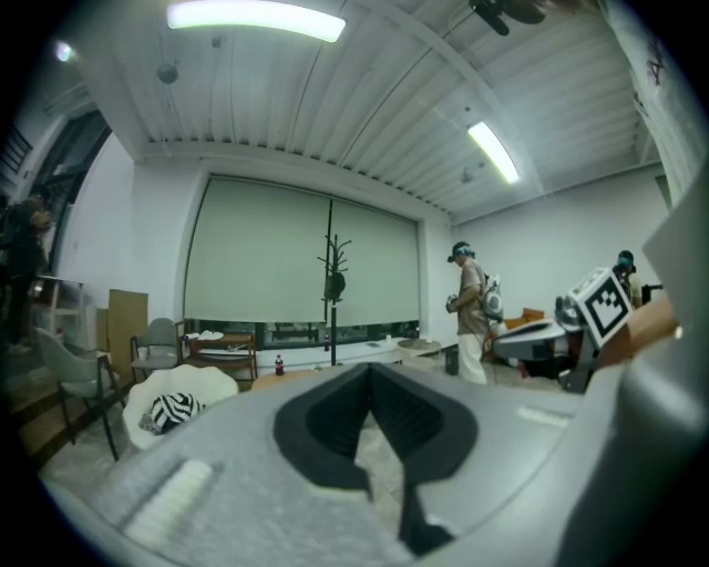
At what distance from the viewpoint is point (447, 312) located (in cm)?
295.0

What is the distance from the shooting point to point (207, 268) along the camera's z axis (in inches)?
58.49

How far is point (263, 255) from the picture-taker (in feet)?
5.95

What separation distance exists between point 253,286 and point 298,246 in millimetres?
737

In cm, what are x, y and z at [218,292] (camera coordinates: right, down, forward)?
(-159.4, 16.0, 152.8)

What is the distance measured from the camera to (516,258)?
7.486ft

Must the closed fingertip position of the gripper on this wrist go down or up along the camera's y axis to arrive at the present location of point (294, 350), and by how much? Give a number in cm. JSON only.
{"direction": "down", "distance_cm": 85.1}

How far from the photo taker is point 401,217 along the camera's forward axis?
2.93 metres

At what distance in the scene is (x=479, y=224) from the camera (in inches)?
114.63

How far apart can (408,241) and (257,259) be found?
2419 mm

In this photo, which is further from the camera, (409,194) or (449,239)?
(449,239)

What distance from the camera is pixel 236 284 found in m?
1.64

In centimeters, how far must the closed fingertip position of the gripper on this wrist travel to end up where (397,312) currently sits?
264.4

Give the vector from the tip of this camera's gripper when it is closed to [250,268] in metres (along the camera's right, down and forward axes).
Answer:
(-1.296, -0.171, 1.623)

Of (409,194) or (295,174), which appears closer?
(295,174)

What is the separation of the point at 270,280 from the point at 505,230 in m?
3.86

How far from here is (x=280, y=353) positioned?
69.43 inches

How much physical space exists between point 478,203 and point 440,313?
229.2 centimetres

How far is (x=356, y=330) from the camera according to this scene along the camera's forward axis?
2.60m

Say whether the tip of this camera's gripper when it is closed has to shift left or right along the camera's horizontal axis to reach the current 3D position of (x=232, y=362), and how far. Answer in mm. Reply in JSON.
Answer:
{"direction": "left", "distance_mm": 1158}

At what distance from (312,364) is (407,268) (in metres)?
2.10

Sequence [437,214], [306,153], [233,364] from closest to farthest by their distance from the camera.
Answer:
[233,364] < [306,153] < [437,214]

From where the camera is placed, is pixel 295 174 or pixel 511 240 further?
pixel 511 240

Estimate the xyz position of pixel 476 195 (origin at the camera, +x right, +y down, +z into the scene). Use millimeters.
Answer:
(2080, -1508, 2487)

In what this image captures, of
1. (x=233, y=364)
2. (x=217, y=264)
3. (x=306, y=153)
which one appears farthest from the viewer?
(x=306, y=153)

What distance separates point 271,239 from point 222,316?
1068 mm

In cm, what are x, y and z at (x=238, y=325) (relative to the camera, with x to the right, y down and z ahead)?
(-178.0, 67.3, 205.4)
